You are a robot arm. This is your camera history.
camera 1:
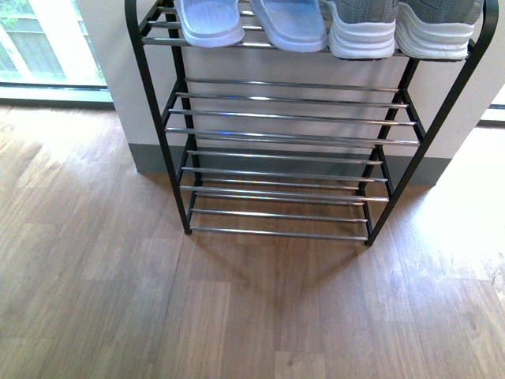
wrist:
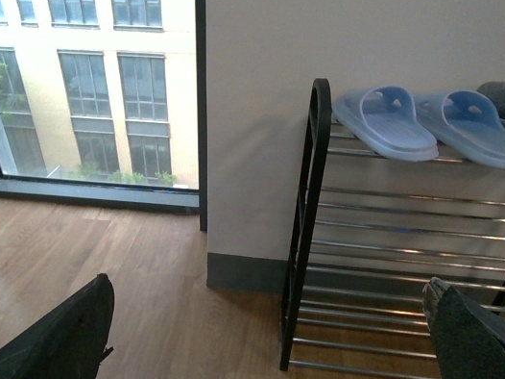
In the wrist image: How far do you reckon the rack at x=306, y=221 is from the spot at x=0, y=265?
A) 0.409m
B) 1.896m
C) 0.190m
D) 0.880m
D

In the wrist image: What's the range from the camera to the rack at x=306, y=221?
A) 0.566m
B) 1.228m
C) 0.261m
A

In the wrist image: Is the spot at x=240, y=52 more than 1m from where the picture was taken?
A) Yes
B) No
B

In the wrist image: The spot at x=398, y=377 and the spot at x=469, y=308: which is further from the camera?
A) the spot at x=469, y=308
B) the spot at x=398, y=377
B

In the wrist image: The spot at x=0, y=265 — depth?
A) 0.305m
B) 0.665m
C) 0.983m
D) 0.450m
C

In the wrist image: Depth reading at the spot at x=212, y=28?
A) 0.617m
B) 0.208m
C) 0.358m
A

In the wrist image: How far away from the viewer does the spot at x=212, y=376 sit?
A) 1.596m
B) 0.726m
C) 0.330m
B

